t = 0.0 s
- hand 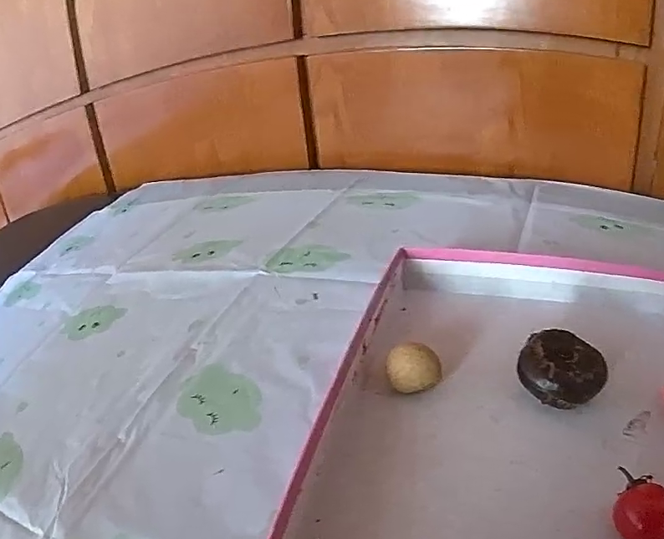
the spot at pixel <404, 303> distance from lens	33.0 cm
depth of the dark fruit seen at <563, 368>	22.1 cm
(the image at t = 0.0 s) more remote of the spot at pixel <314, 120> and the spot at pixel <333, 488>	The spot at pixel <314, 120>
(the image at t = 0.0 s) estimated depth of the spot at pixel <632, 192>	50.0 cm
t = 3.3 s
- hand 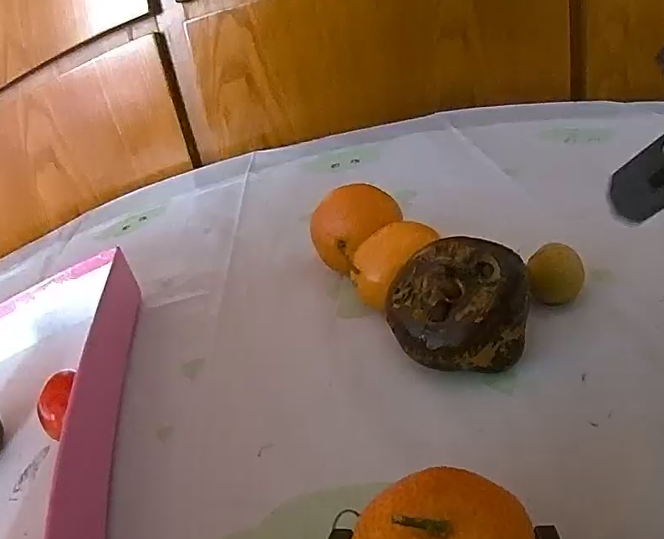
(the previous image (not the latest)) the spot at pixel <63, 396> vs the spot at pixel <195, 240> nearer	The spot at pixel <63, 396>
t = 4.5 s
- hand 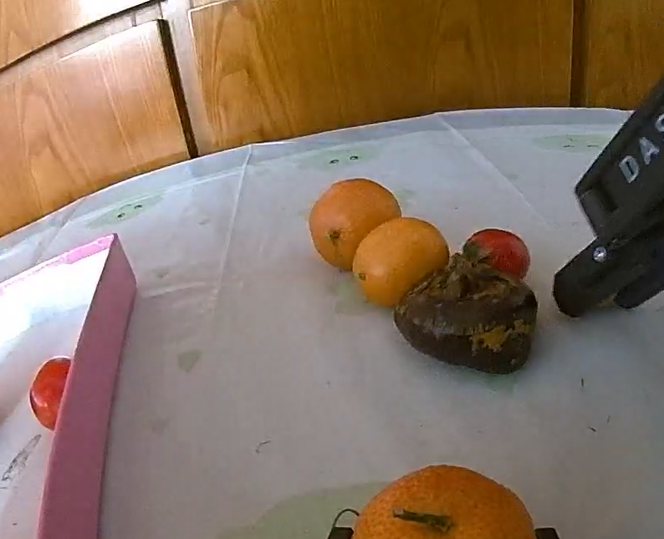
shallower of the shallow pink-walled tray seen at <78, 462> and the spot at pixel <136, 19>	The shallow pink-walled tray seen at <78, 462>
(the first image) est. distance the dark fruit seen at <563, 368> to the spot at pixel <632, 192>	38.2 cm
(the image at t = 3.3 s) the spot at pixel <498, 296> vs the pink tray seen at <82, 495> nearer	The pink tray seen at <82, 495>
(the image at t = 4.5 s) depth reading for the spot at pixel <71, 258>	25.1 cm
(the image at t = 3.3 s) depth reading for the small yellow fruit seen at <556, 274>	18.5 cm
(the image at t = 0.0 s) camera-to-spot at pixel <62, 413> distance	30.7 cm
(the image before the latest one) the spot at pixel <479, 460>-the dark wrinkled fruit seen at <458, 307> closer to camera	The spot at pixel <479, 460>
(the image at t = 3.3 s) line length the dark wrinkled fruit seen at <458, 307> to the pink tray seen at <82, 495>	13.1 cm
